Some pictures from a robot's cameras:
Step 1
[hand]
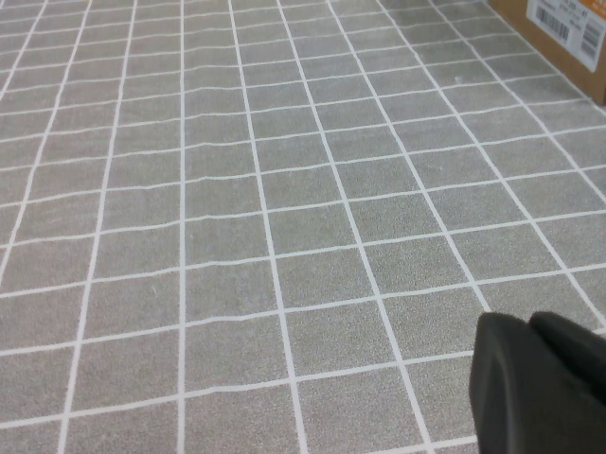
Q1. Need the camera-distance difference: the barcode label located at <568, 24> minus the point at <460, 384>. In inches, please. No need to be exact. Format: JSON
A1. {"estimate_in": 6}

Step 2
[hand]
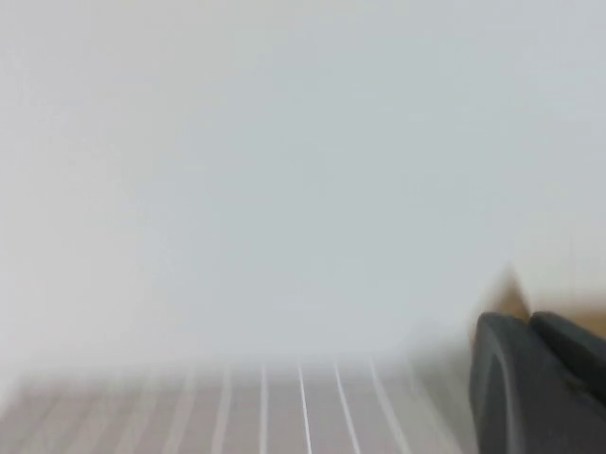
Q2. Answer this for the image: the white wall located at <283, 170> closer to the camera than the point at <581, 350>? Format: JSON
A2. {"estimate": false}

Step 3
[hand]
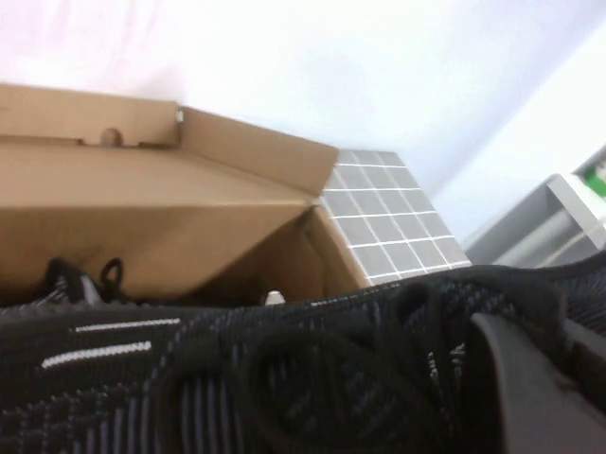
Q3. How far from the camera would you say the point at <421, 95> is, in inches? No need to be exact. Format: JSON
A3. {"estimate_in": 26}

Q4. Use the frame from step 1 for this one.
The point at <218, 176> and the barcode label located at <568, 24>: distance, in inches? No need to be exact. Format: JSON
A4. {"estimate_in": 10}

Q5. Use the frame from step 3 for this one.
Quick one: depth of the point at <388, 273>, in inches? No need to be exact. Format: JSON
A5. {"estimate_in": 22}

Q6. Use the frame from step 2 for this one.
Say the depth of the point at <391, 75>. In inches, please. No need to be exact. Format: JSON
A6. {"estimate_in": 21}

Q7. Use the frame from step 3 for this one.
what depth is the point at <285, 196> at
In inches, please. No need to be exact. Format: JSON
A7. {"estimate_in": 14}

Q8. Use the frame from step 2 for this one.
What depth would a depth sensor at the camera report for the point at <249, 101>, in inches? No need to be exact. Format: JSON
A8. {"estimate_in": 21}

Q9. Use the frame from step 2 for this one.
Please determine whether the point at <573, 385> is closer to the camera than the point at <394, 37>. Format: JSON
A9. {"estimate": true}

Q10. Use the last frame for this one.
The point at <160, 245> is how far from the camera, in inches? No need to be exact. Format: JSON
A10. {"estimate_in": 13}

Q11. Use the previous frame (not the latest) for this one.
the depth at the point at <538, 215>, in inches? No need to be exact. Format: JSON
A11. {"estimate_in": 23}

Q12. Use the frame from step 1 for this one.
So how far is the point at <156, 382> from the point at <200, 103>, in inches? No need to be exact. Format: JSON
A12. {"estimate_in": 9}

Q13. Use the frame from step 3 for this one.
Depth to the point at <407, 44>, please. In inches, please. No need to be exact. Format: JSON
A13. {"estimate_in": 23}

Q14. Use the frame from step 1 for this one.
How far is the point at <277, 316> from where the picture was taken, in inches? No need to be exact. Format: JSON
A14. {"estimate_in": 10}

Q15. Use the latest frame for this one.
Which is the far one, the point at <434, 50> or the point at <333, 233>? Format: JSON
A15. {"estimate": "point at <434, 50>"}

